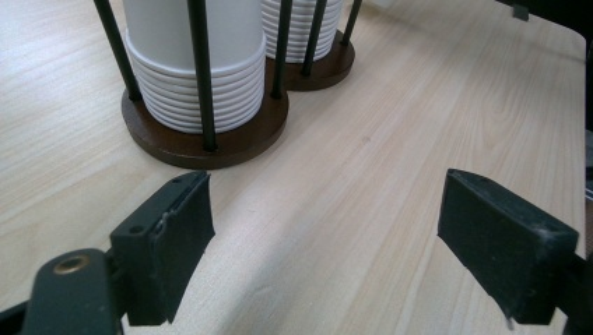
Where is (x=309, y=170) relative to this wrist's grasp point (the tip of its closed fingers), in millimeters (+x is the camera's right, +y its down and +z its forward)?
(-1, -5, 80)

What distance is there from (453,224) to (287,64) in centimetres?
18.8

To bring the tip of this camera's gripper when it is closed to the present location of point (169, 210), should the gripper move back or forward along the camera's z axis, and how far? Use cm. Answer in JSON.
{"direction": "back", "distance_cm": 3.9}

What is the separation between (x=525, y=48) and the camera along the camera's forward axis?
0.356 meters

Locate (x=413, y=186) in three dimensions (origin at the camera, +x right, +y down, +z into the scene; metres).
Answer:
(0.076, 0.012, 0.199)

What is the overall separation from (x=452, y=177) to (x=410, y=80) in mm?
213

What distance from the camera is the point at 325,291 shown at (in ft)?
0.489

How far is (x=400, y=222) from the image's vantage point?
18.0cm

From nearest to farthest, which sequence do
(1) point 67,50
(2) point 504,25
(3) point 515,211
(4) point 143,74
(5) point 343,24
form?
(3) point 515,211 < (4) point 143,74 < (1) point 67,50 < (5) point 343,24 < (2) point 504,25

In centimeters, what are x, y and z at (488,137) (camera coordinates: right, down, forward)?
(15.4, -2.4, 24.2)

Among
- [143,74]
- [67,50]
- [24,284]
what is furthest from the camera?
[67,50]

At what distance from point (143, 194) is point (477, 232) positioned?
0.517 ft

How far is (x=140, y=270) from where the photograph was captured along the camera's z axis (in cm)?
6.5

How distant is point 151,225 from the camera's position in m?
0.066

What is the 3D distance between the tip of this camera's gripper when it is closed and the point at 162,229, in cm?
6.1

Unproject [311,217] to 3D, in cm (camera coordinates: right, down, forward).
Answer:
(0.8, 2.8, 17.3)

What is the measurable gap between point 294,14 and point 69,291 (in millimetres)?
207

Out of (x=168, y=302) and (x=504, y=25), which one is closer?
(x=168, y=302)

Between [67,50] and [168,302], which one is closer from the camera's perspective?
[168,302]

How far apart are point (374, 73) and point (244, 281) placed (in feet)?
0.696

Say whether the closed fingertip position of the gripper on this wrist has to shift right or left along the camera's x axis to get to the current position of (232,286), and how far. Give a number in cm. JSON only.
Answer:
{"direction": "left", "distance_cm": 4.0}

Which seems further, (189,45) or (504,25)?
(504,25)

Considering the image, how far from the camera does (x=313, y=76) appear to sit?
9.34 inches

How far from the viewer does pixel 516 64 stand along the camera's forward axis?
0.326 metres

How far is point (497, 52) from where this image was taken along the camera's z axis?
33.7cm

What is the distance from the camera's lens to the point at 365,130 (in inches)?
8.86

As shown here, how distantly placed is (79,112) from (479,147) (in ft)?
0.934
